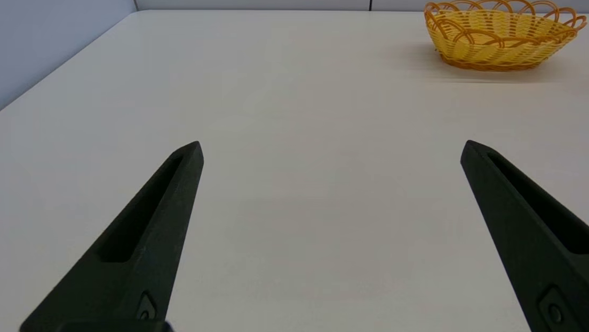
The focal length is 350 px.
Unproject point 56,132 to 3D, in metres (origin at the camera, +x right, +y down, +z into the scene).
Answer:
(-0.215, -0.030, 0.320)

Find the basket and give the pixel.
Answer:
(500, 35)

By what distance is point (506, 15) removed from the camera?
0.44m

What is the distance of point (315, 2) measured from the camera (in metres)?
0.59

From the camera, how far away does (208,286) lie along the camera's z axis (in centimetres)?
19.7

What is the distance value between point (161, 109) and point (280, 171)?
154mm

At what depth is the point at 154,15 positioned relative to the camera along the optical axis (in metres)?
0.58

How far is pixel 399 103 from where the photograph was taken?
34.8cm

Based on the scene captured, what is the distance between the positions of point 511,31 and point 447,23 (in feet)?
0.30

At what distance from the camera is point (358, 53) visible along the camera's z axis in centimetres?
44.6

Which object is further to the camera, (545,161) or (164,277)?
(545,161)

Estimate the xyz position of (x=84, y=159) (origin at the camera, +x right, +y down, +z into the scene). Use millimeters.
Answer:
(-172, -6, 289)

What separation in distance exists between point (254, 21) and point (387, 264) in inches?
18.24

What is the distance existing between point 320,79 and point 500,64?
0.21m

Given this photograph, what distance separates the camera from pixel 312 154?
287mm

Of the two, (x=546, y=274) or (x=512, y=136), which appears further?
(x=512, y=136)

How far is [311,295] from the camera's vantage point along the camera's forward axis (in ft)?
0.63

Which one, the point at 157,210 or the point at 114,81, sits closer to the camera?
the point at 157,210
